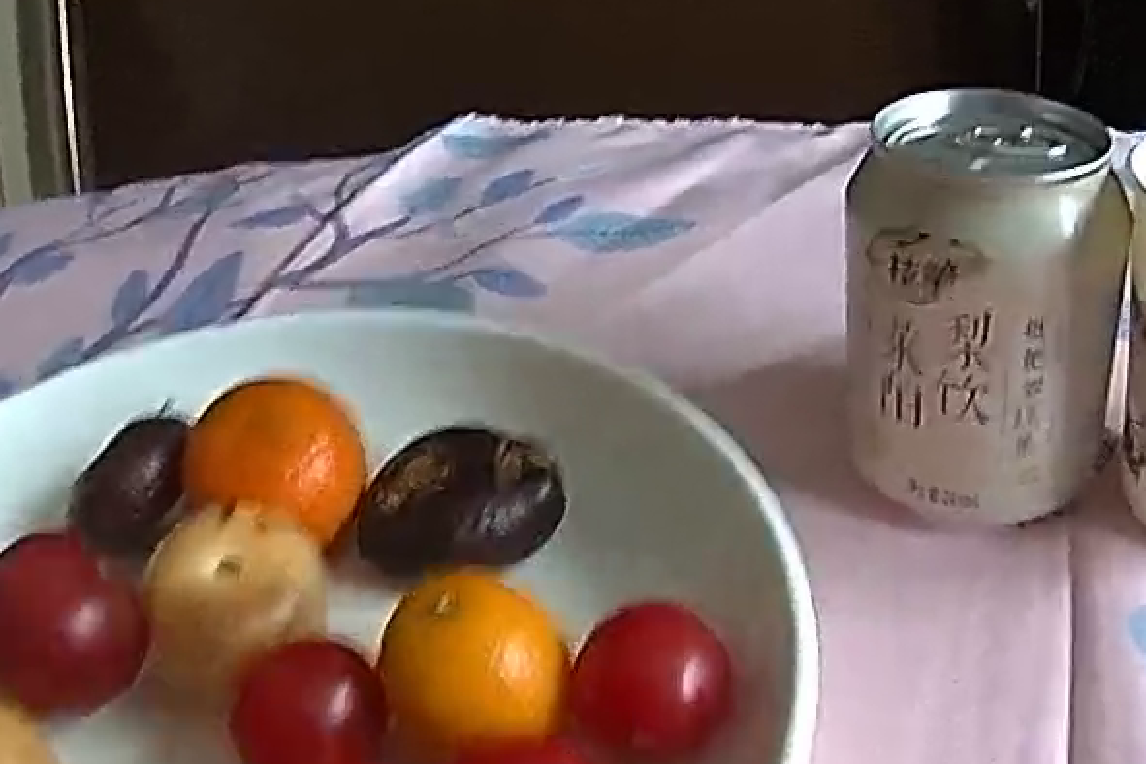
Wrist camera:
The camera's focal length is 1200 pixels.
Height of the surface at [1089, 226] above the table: 0.07 m
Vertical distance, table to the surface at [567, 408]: 0.03 m
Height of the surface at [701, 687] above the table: 0.03 m
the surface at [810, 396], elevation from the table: 0.00 m
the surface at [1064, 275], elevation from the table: 0.06 m
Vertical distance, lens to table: 0.18 m
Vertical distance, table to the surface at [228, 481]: 0.04 m
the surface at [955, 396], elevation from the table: 0.04 m
